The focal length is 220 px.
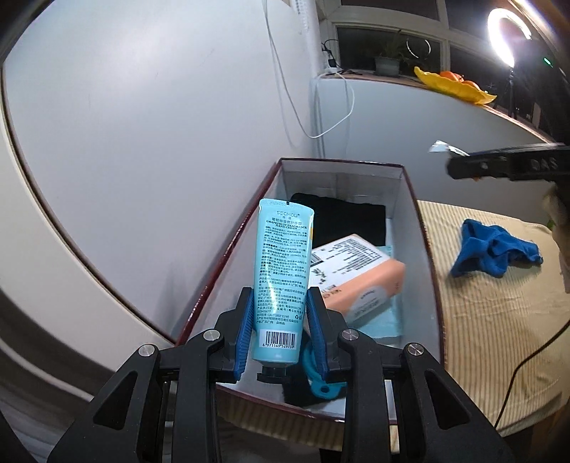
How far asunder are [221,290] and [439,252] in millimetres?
307

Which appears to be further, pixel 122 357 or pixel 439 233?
pixel 439 233

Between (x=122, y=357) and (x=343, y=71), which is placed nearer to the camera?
(x=122, y=357)

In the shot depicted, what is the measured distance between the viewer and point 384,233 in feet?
0.953

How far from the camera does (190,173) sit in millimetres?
147

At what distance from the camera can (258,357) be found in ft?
0.317

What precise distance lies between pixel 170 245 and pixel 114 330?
70 mm

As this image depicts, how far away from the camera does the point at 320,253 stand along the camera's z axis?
0.722ft

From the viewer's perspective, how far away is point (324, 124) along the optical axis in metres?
0.561

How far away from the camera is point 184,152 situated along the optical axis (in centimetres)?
13.6

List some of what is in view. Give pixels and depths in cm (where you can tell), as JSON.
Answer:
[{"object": "pale blue sheet", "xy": [383, 321], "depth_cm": 20.5}, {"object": "black cloth", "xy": [342, 221], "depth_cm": 30.9}, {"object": "light blue hand cream tube", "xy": [281, 281], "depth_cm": 11.4}, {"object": "orange-and-white packet", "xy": [360, 281], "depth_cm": 17.6}, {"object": "dark red box", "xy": [426, 249], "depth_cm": 16.4}, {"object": "striped beige tablecloth", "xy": [499, 321]}]

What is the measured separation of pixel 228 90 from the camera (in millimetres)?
169

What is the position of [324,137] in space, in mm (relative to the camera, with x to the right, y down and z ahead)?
(131, -293, 589)

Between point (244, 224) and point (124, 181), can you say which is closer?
point (124, 181)

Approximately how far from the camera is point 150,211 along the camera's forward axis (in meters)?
0.117

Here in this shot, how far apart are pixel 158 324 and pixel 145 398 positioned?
0.316 feet

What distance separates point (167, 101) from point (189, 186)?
6.5 cm

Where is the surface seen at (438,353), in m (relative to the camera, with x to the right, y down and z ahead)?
(0.105, 0.077, 0.102)
